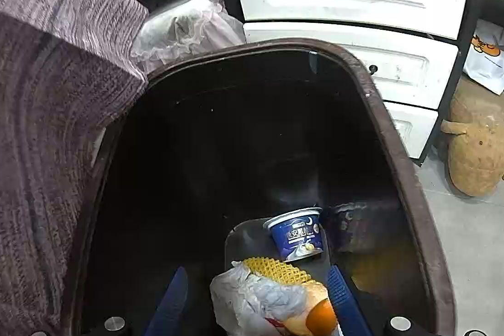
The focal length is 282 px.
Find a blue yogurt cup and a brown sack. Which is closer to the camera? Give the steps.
Blue yogurt cup: pixel (297, 235), depth ≈ 38.0 cm
Brown sack: pixel (477, 141), depth ≈ 52.2 cm
Compare the depths: 38.0 < 52.2
Answer: blue yogurt cup
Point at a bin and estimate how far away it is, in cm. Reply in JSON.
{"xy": [413, 187], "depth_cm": 13.4}
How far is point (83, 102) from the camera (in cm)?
15.1
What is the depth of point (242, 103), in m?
0.27
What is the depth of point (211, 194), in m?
0.39
